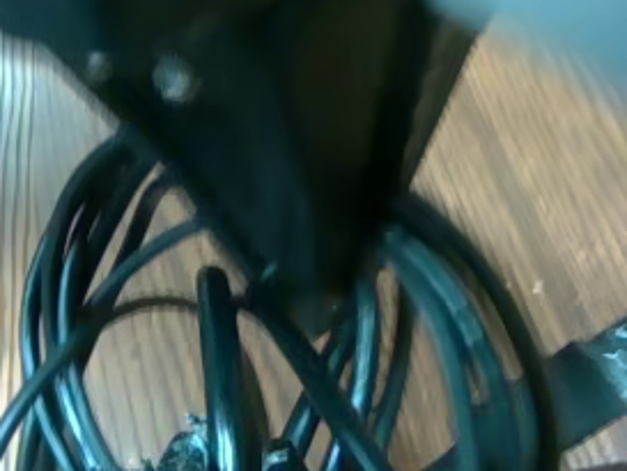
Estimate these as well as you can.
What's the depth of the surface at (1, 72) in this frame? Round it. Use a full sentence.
The estimated depth of the surface at (1, 72) from the camera is 39 centimeters.
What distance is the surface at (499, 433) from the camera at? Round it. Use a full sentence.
From the viewpoint of this photo, the surface at (499, 433) is 11 centimeters away.
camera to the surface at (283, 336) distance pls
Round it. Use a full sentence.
Looking through the camera, the surface at (283, 336) is about 13 centimeters away.
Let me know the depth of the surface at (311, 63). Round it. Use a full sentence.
From the viewpoint of this photo, the surface at (311, 63) is 8 centimeters away.
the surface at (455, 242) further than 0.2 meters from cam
no
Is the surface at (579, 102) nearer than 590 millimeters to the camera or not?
yes
